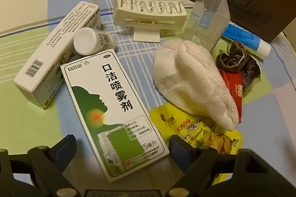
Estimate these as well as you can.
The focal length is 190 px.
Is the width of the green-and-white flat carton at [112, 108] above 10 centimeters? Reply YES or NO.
NO

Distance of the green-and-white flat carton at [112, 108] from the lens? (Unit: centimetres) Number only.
13.3

